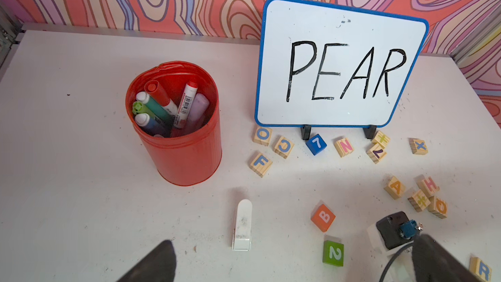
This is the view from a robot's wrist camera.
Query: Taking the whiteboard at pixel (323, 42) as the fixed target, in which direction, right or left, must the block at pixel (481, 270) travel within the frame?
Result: left
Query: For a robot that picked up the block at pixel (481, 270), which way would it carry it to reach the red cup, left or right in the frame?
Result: left
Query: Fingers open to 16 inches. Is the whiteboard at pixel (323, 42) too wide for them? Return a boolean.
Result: false
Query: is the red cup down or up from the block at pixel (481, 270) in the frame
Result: up
